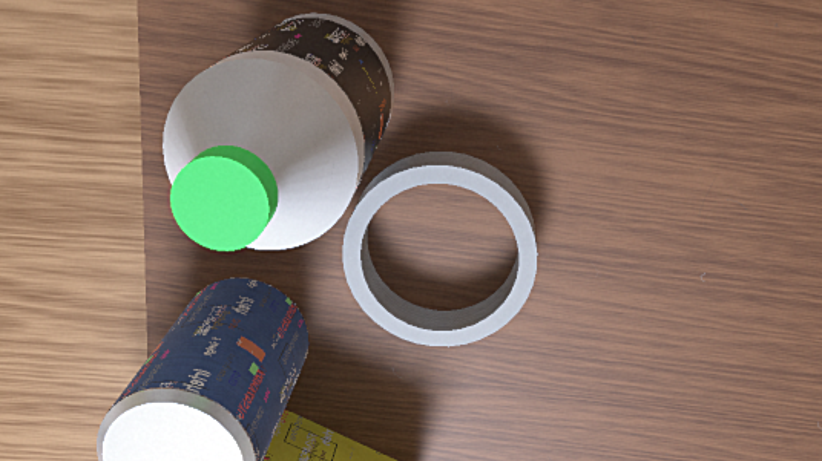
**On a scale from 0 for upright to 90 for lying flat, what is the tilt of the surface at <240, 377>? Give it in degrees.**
0

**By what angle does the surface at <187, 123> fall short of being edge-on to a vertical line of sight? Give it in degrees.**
33

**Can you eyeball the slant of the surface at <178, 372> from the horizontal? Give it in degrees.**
90

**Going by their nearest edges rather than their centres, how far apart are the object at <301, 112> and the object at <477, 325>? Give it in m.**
0.013

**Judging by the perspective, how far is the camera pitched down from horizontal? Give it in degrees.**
69

